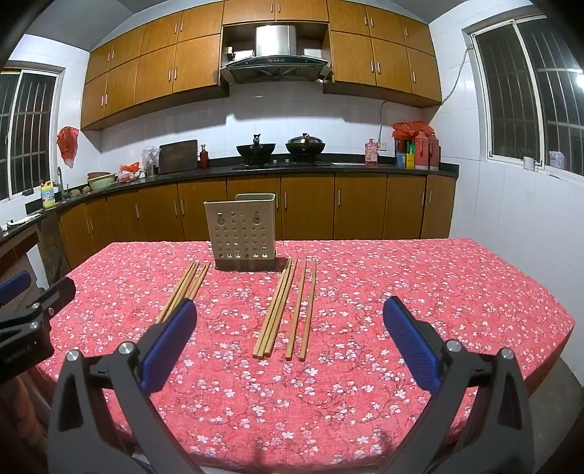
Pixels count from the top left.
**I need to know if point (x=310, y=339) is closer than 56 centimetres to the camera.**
Yes

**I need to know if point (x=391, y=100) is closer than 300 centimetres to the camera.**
Yes

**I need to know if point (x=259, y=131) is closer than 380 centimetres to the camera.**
Yes

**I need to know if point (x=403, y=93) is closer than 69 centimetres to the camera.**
No

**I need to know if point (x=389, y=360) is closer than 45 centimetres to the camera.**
Yes

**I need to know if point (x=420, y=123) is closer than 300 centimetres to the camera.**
Yes

